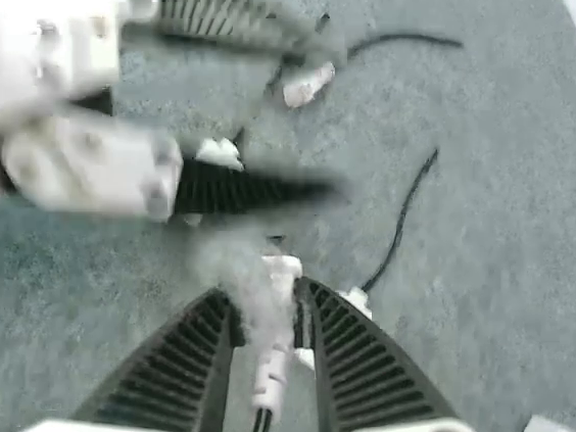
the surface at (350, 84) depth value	33.6cm
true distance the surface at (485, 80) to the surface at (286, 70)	17.0cm
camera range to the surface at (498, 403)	31.9cm
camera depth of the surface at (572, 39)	40.9cm
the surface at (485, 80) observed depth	37.2cm
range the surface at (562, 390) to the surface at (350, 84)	27.5cm
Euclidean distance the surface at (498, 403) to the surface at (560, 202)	16.7cm
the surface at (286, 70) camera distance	32.4cm
